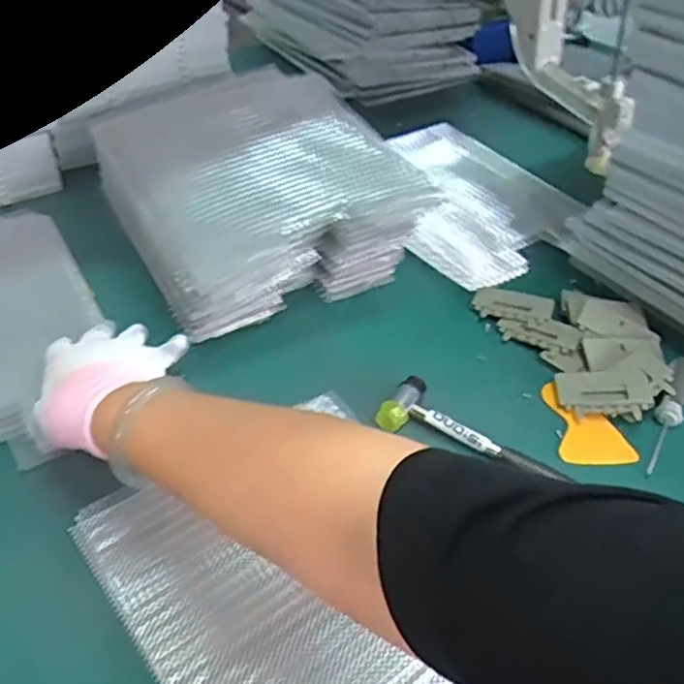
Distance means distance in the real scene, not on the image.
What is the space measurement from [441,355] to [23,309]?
0.42 metres

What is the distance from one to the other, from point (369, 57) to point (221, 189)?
0.52 meters

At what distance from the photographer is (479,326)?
738mm

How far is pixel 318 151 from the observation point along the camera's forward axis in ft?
2.33

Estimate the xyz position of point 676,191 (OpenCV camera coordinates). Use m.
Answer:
(0.324, -0.146, 0.649)

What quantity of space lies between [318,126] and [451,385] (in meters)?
0.32

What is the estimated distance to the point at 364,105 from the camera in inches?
44.67

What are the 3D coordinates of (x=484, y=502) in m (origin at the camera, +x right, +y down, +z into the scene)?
(0.059, 0.066, 0.277)

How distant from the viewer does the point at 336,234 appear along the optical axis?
2.221ft

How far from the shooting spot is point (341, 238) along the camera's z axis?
0.68 m

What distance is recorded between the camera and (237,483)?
369mm

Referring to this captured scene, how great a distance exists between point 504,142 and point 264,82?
438mm

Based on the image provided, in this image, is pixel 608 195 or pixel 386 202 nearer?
pixel 386 202

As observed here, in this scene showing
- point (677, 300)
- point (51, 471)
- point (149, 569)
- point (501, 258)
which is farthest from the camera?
point (501, 258)

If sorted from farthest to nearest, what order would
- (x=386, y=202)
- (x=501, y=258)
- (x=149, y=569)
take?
(x=501, y=258), (x=386, y=202), (x=149, y=569)

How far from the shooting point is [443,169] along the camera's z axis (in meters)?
0.98

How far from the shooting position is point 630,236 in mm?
702

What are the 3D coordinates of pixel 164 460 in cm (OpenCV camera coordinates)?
(-10.8, 7.2, 40.7)

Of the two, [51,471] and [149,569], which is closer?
[149,569]

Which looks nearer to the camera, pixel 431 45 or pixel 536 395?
pixel 536 395

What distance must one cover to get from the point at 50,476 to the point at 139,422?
0.542ft

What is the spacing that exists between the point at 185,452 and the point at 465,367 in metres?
0.38

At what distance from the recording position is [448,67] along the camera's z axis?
118.9 cm
